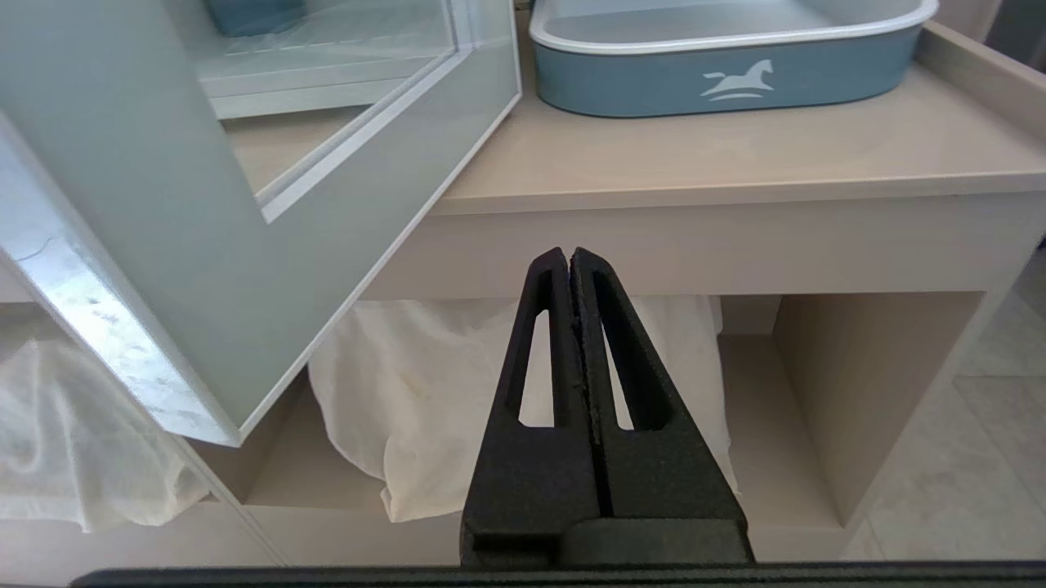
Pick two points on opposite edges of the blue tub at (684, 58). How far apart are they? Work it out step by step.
Actual size: about 31.4 cm
Opposite edges: (536, 58), (911, 58)
Size in the image = 911 - 536 = 375 px
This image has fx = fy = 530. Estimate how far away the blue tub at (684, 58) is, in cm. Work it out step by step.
Distance = focal length * actual size / size in the image = 530 * 31.4 / 375 = 44.4 cm
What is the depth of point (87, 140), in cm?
14.6
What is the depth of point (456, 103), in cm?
37.3
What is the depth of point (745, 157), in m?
0.39
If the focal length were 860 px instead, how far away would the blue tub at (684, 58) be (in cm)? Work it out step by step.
Distance = focal length * actual size / size in the image = 860 * 31.4 / 375 = 72.0 cm
